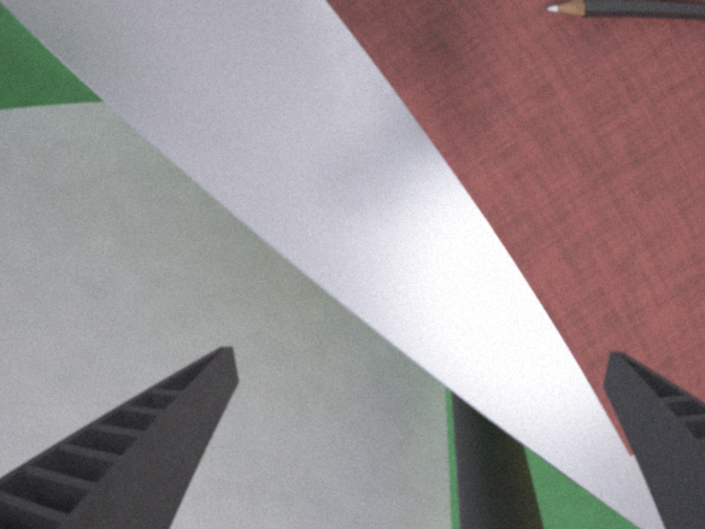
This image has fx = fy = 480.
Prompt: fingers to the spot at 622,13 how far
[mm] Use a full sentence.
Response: Right now, the spot at 622,13 is 190mm from the gripper tips.

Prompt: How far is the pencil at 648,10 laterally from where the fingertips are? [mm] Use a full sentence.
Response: The left/right gap between the gripper fingers and the pencil at 648,10 measures 108mm right.

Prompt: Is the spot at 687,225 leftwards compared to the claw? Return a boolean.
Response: false

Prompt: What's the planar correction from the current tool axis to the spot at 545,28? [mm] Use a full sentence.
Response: For a straight-on approach to the spot at 545,28, shift the end effector 58mm right and 107mm up.

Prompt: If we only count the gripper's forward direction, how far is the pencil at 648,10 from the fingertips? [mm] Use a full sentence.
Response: In the pointing direction, the distance still to close between the jaws and the pencil at 648,10 is 113mm.

